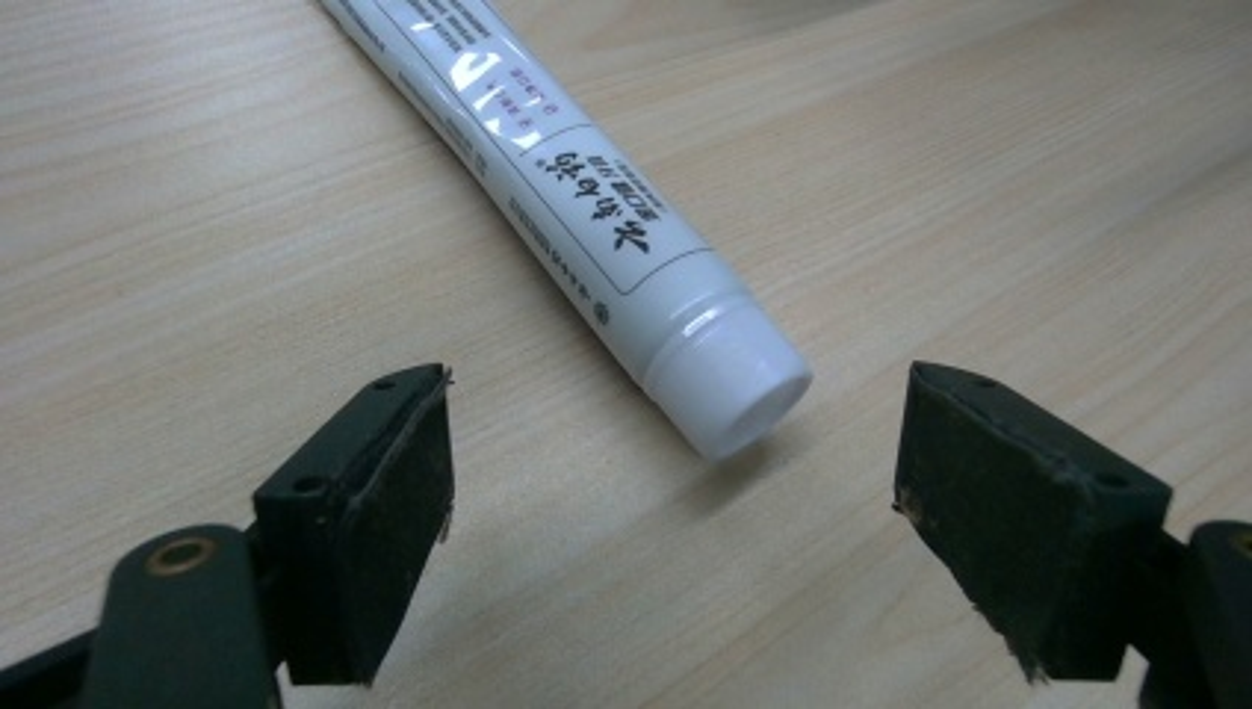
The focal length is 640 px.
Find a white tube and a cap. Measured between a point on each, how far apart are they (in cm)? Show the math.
White tube: at (671, 311), depth ≈ 12.2 cm
Cap: at (727, 376), depth ≈ 11.8 cm
Offset in the image plane ≈ 1.6 cm
Depth offset = 12.2 - 11.8 = 0.4 cm
Total distance = √(offset in the image plane² + depth offset²) = √(1.6² + 0.4²) = 1.6 cm
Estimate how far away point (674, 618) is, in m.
0.119
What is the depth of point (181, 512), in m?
0.120
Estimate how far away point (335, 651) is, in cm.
6.5
